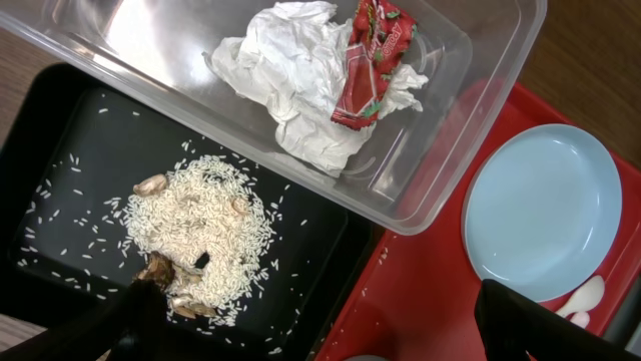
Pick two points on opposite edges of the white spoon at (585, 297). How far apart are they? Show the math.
True size ≈ 5.5 cm
Opposite edges: (569, 314), (603, 280)
Size in the image = √((603 − 569)² + (314 − 280)²) = 48 px
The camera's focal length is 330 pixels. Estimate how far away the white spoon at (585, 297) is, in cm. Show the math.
Depth = focal length × true size / size in the image = 330 × 5.5 / 48 = 37.8 cm
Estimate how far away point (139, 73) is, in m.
0.26
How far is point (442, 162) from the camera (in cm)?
22.8
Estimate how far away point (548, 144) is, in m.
0.34
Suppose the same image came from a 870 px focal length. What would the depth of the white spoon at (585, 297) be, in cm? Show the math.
Depth = focal length × true size / size in the image = 870 × 5.5 / 48 = 99.7 cm
